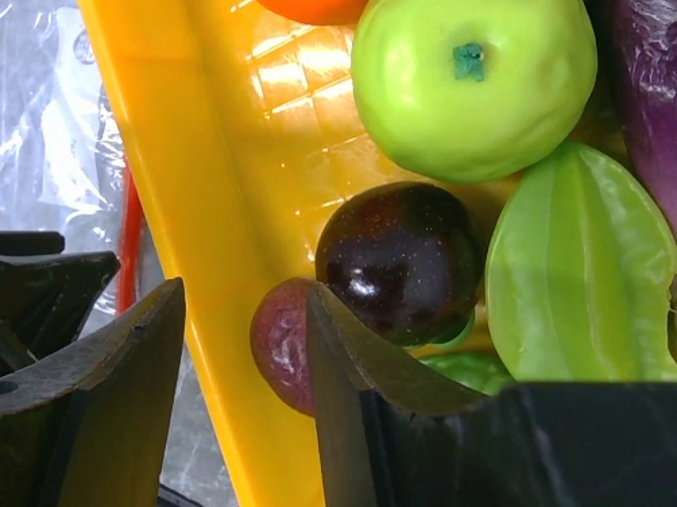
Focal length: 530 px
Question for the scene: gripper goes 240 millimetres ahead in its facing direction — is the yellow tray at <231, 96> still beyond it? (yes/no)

no

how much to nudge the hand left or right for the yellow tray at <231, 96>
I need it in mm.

12 left

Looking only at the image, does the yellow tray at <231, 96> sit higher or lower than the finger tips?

higher

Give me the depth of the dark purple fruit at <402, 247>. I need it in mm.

190

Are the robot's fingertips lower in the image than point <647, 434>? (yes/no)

no

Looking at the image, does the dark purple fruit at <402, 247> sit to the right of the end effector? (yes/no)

yes

